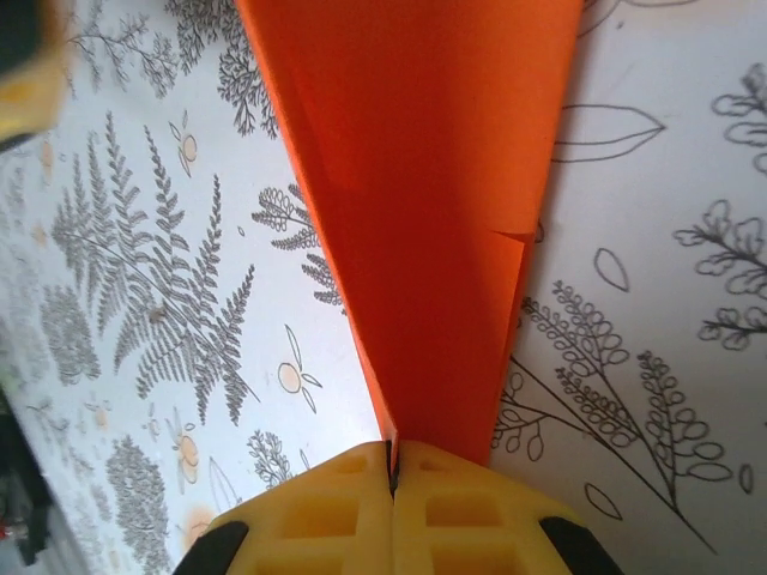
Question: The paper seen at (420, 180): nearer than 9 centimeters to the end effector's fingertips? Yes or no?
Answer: Yes

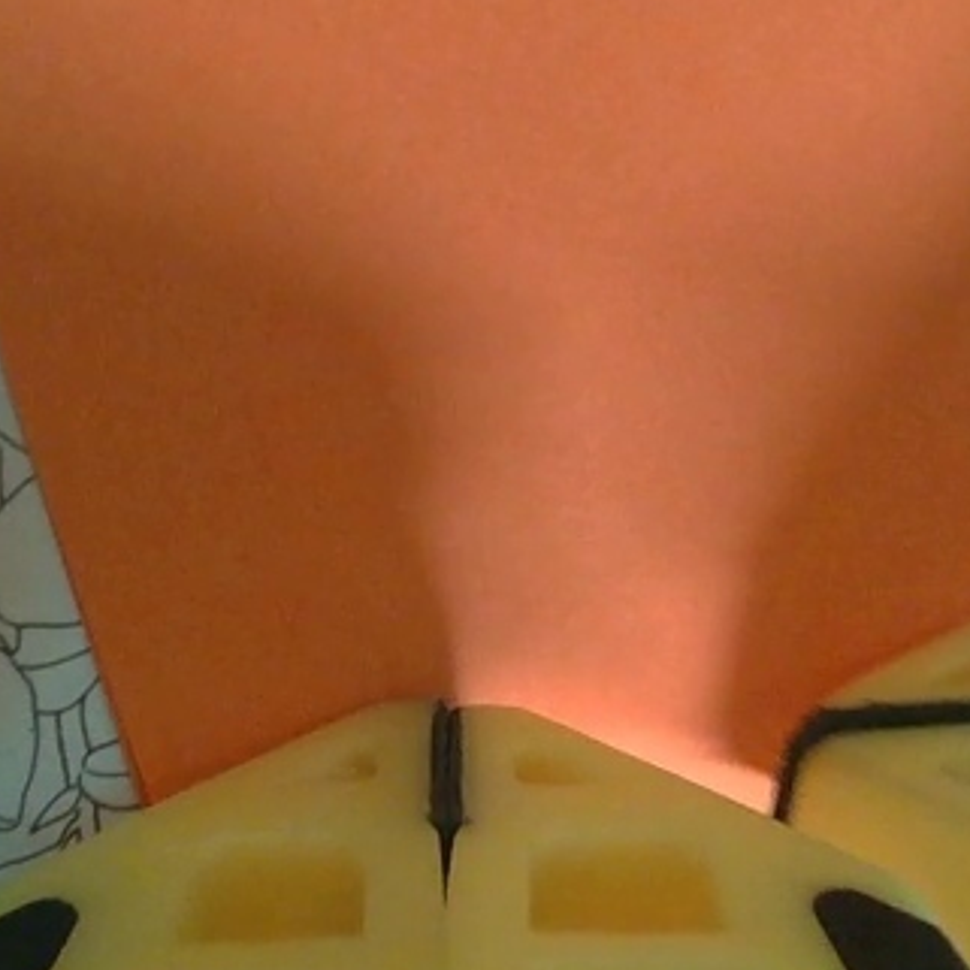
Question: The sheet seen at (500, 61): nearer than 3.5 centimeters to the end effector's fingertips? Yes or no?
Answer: No

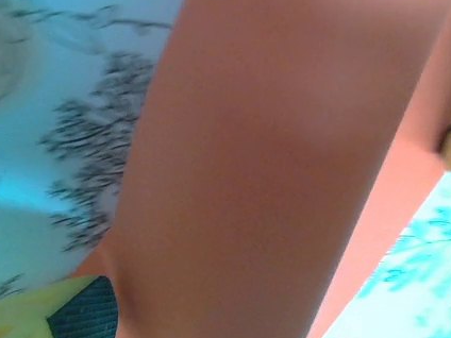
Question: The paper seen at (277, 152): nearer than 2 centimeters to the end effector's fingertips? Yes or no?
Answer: No

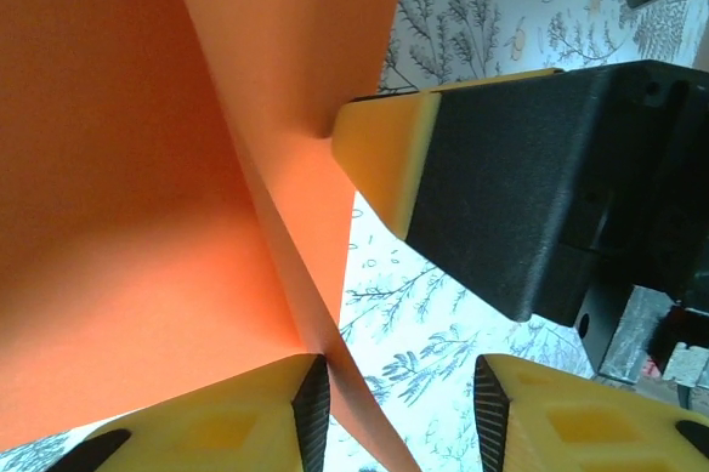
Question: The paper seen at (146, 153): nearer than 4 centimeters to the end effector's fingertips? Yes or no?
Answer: No

